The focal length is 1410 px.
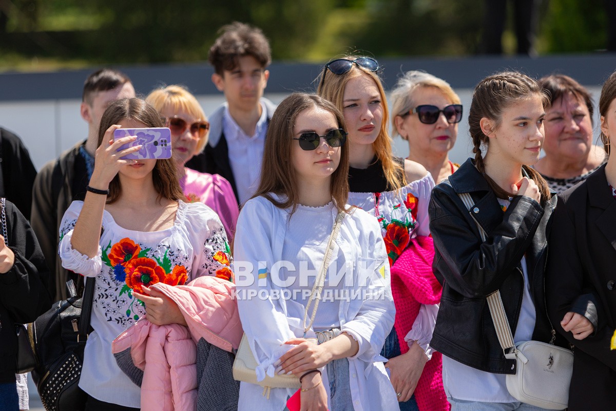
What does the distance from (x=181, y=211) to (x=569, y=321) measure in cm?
189

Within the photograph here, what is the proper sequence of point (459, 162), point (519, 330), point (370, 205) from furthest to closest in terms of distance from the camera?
1. point (459, 162)
2. point (370, 205)
3. point (519, 330)

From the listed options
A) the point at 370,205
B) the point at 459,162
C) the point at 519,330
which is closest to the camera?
the point at 519,330

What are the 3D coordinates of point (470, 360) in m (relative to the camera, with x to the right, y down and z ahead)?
(0.61, 0.59, 5.34)

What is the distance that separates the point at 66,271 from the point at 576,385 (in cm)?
351

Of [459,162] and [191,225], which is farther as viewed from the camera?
[459,162]

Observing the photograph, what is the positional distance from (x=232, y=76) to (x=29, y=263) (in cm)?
404

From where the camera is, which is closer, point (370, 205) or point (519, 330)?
point (519, 330)

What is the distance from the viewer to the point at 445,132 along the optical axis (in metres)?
7.69

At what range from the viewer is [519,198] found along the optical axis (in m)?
5.44

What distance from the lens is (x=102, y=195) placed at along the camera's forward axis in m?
5.68

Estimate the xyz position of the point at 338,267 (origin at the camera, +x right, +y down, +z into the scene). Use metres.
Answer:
(0.12, 0.24, 5.50)

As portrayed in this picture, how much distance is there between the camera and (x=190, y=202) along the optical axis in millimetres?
6465

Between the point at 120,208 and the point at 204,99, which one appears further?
the point at 204,99

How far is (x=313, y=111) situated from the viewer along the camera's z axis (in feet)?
19.0

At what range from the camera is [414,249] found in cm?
652

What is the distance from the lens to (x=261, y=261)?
5367mm

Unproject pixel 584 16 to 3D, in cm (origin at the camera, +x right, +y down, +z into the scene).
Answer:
(541, -369, 2761)

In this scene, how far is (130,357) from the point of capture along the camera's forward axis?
566cm

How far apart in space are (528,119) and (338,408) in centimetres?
138

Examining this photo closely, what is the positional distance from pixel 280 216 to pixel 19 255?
3.61 ft

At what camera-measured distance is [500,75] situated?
5.85m

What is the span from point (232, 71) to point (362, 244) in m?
4.12
